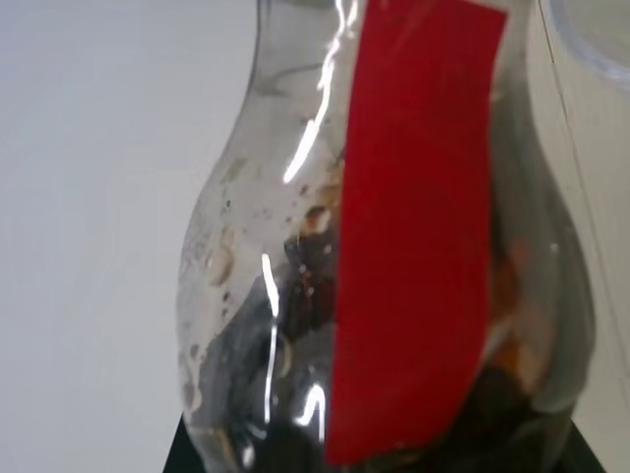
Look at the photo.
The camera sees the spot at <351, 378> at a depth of 70 mm.
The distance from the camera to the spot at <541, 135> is 268 mm.
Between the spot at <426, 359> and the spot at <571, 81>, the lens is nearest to the spot at <426, 359>.
